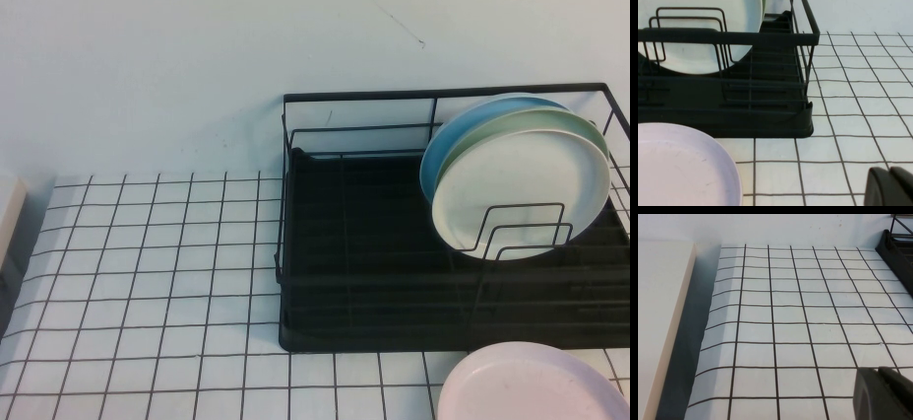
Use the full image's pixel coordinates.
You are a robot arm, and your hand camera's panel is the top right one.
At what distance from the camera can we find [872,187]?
4.12 inches

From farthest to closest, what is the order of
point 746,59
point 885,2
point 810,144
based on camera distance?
point 885,2
point 746,59
point 810,144

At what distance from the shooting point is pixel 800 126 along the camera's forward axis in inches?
12.83

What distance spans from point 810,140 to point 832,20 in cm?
30.2

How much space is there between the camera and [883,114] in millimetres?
379

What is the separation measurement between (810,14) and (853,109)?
149 mm

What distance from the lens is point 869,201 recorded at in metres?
0.108

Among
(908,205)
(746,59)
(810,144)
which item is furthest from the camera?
(746,59)

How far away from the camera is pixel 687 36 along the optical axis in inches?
9.87

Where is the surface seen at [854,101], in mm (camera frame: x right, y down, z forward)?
(110, -2, 396)

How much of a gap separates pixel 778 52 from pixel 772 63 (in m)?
0.037

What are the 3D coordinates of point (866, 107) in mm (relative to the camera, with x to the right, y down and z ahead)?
(125, 7, 387)

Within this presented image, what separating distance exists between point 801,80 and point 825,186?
159 millimetres

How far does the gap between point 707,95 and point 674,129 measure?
69 millimetres

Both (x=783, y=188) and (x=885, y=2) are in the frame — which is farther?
(x=885, y=2)

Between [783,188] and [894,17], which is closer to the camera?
[783,188]

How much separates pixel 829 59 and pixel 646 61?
0.933 feet

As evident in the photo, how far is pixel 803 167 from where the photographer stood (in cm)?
30.1

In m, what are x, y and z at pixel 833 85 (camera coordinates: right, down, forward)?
(0.086, -0.026, 0.422)

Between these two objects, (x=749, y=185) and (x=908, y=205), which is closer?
(x=908, y=205)

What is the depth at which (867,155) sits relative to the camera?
1.055ft

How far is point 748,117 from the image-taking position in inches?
12.68

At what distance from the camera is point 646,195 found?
0.848 feet
